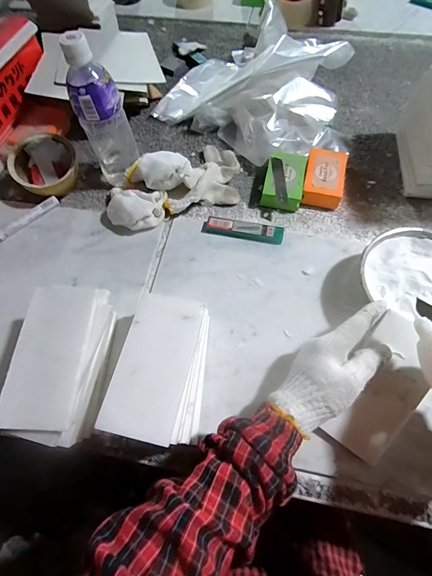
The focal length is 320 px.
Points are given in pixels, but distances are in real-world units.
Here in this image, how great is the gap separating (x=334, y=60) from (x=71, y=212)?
49.9 cm

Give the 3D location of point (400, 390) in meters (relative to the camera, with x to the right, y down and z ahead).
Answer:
(0.194, 0.107, 0.338)

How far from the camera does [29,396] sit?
0.325 metres

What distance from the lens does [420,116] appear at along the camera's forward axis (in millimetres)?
482

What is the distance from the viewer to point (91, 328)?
35.6cm

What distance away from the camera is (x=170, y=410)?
1.050 feet

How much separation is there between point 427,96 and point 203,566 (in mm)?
610

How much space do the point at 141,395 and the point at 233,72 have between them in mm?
606

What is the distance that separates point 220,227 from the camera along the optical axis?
477 mm

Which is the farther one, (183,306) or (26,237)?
(26,237)

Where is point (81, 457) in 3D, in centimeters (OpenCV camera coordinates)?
(-50.0, 63.2, 120.0)

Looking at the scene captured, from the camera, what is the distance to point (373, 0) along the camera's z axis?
0.733m

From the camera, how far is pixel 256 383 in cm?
38.5

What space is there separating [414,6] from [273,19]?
0.369 m

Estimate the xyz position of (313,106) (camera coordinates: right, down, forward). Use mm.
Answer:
(161, -302, 534)

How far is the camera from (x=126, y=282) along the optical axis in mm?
451

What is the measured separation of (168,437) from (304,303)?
23.8cm

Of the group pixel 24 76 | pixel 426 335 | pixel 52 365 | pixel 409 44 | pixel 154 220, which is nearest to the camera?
pixel 426 335

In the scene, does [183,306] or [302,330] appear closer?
[183,306]

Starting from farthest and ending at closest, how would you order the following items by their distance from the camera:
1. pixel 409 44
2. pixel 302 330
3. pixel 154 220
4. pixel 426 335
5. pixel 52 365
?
pixel 409 44
pixel 154 220
pixel 302 330
pixel 52 365
pixel 426 335

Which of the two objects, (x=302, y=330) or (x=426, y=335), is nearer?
(x=426, y=335)

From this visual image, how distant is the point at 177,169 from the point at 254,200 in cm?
13.2

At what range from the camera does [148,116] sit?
60.8 cm
